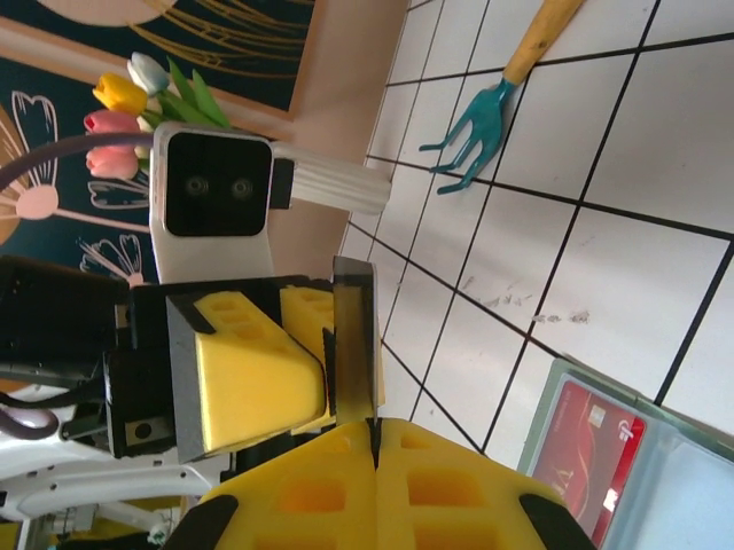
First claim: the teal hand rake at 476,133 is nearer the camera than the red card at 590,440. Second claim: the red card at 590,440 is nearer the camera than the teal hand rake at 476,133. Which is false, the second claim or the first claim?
the first claim
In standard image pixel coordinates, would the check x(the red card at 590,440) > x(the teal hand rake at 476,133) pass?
yes
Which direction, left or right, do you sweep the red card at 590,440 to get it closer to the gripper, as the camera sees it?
left
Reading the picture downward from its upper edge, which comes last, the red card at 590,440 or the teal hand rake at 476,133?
the red card
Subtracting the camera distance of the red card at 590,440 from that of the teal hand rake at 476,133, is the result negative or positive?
positive
